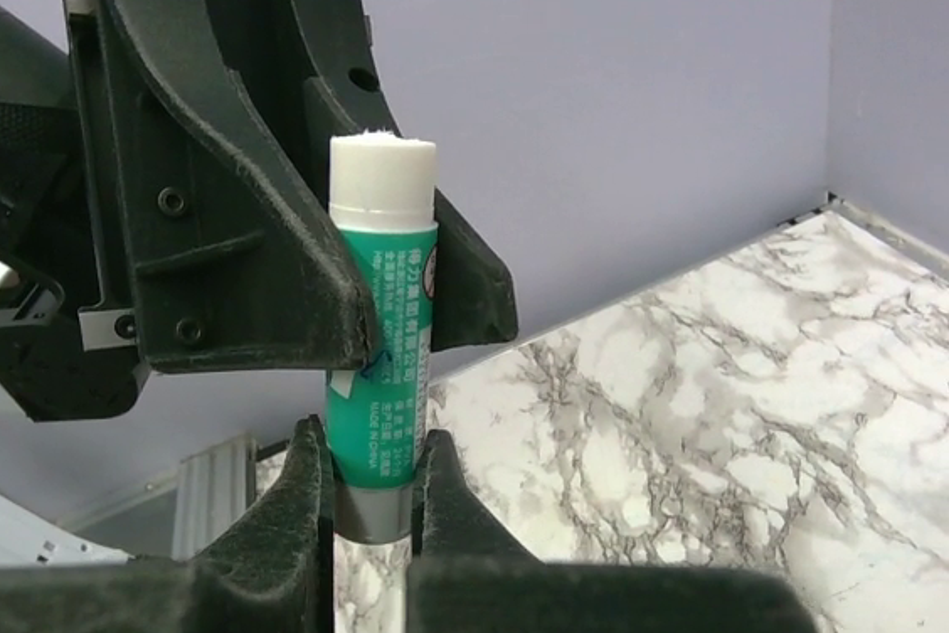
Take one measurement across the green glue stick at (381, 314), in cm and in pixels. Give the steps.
True size ≈ 7.3 cm
Edge pixels: (376, 543), (385, 134)
Size in the image = sqrt((385 - 376)^2 + (543 - 134)^2) = 409 px
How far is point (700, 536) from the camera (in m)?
0.517
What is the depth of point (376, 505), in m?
0.121
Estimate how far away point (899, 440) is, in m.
0.511
